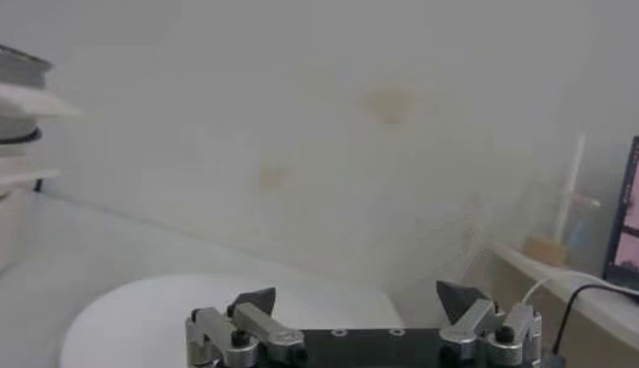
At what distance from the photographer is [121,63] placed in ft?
2.20

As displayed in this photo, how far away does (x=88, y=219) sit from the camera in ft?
2.08

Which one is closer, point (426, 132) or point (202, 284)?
point (202, 284)

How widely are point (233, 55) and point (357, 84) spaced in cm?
21.2

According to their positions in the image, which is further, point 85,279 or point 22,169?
point 85,279

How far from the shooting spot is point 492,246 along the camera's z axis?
758mm

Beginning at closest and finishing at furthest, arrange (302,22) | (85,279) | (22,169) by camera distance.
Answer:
1. (22,169)
2. (85,279)
3. (302,22)

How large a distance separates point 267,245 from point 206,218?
0.379 feet

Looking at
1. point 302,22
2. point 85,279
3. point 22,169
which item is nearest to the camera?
point 22,169

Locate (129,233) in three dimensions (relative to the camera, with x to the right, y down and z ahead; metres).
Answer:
(-0.295, 0.077, 0.637)

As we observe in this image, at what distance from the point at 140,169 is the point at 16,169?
13.56 inches

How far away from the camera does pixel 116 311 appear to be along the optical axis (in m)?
0.39

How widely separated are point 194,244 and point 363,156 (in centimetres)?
32.5

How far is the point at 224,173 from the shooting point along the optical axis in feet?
2.30

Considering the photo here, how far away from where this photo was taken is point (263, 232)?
28.30 inches

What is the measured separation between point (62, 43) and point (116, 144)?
0.18 m

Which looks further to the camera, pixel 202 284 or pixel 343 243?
pixel 343 243

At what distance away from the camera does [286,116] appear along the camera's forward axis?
0.69 meters

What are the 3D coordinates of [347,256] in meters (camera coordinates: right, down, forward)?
(0.053, 0.134, 0.738)

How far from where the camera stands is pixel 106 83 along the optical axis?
67.3 centimetres

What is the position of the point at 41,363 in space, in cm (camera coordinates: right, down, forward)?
(-22.4, 14.6, 32.8)

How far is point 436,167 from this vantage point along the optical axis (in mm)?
727

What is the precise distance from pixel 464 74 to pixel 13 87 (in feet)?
2.09
